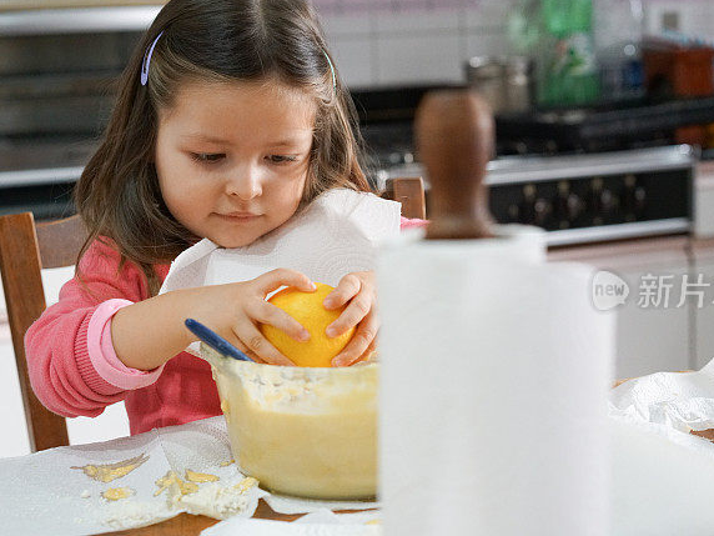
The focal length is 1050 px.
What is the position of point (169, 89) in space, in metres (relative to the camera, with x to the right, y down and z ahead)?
(-0.19, -0.18, 1.09)

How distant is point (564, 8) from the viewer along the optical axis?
2768 mm

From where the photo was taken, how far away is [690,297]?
7.84ft

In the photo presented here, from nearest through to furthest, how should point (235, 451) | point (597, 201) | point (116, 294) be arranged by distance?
point (235, 451) < point (116, 294) < point (597, 201)

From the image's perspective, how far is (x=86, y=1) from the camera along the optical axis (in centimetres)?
206

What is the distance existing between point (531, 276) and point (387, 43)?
2.46 m

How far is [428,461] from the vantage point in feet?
1.31

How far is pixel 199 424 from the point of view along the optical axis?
2.95ft

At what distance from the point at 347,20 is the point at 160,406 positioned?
1.72m

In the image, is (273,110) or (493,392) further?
(273,110)

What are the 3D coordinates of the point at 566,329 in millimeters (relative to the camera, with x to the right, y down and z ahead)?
(78, 23, 392)

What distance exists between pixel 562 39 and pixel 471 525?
2492 mm

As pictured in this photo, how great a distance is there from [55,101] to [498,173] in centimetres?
90

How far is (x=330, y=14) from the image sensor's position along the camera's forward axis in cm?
269

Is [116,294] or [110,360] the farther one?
[116,294]

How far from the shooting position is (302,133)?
1067 mm

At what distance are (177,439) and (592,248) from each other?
5.16 feet

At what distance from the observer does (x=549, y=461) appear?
398 millimetres

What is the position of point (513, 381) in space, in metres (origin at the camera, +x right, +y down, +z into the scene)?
(0.06, 0.04, 0.38)

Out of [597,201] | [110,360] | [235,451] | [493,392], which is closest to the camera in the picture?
[493,392]

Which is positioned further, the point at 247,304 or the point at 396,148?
the point at 396,148

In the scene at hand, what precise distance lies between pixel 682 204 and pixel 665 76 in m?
0.56

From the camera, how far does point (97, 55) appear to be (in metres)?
2.11
